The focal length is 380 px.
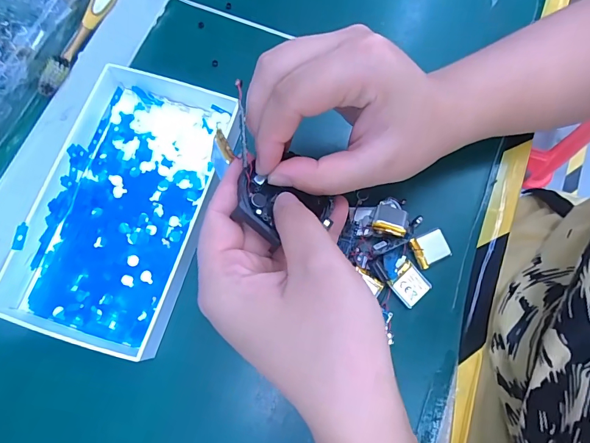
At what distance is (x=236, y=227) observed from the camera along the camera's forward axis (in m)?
0.185

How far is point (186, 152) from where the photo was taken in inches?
10.54

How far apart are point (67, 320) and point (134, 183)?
97mm

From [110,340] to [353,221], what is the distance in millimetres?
174

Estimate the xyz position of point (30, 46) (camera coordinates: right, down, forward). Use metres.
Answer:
(-0.204, -0.135, 0.295)

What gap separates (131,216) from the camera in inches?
10.16

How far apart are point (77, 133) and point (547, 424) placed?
13.58 inches

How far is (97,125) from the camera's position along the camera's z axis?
0.885 feet

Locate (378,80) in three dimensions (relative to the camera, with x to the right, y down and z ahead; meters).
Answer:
(0.036, -0.061, 0.166)

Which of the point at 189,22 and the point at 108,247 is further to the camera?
the point at 189,22

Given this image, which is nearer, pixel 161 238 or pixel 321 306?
pixel 321 306

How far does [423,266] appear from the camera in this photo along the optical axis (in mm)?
254

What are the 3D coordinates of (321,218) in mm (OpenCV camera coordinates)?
(14, -1, 201)

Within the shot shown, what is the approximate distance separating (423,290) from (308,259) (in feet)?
0.406

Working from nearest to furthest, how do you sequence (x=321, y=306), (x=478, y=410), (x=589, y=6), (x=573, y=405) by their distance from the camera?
(x=321, y=306) < (x=573, y=405) < (x=589, y=6) < (x=478, y=410)

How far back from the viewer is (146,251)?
0.833 ft

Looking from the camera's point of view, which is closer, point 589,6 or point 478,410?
point 589,6

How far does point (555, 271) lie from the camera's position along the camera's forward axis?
30.0 centimetres

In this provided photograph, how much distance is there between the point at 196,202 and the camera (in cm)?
26.0

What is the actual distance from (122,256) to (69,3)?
22.0 centimetres

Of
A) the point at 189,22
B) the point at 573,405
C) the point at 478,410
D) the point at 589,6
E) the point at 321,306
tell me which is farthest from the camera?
the point at 478,410

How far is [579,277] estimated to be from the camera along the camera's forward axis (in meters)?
0.230

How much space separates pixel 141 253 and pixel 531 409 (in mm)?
265
